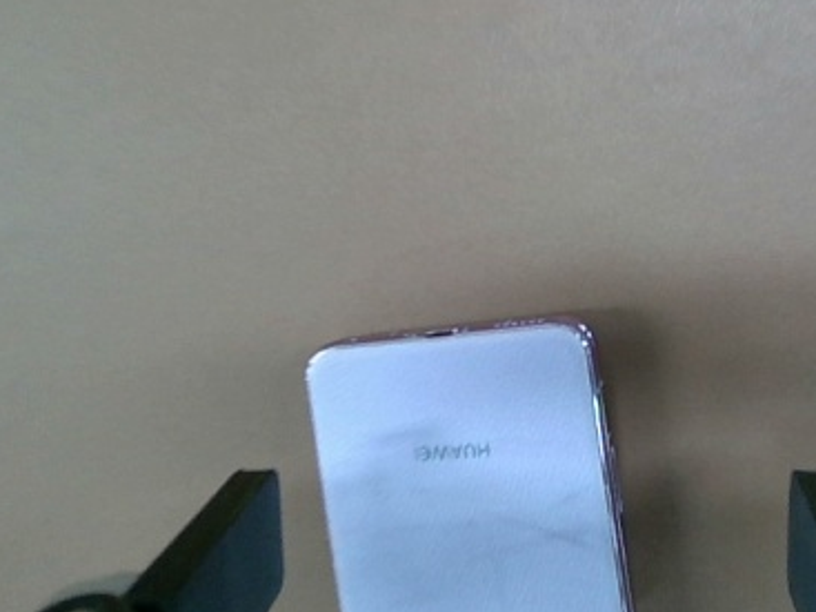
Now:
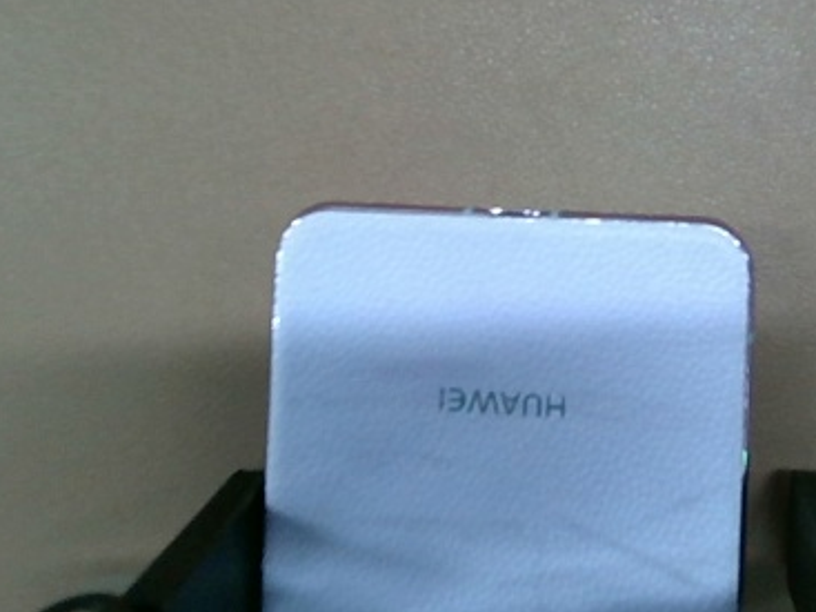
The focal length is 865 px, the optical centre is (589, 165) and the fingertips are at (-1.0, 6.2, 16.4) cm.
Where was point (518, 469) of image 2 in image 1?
[468, 489]
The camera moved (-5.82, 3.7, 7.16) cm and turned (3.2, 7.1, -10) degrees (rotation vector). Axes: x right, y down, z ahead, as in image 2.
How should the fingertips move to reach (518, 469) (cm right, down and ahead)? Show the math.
Same point in image 1: (468, 489)
Lens distortion: small
Without the rotation = (468, 489) rotated by (-3.2, -7.1, 10) degrees = (290, 519)
Disparity in x = 290 - 518 = -228 px
Pixels from centre = 290 - 589 = -299 px
Depth = (focal length · move right - pixels from centre · move ahead) / disparity = (865 · (-5.82) - (-299) · 7.16) / (-228) = (-5034.3 - (-2140.84)) / (-228) = -2893.46 / (-228) = 12.7 cm
Right of the camera = (x - centre x) · depth / focal length = (518 - 589) · 12.7 / 865 = -1.0 cm
Down from the camera = (y - centre y) · depth / focal length = (469 - 165) · 12.7 / 865 = 4.5 cm
From the fingertips = (right, down, depth) - fingertips = (-1.0, 4.5, 12.7) - (-1.0, 6.2, 16.4) = (0.0, -1.7, -3.7) cm
Between the fingers? no
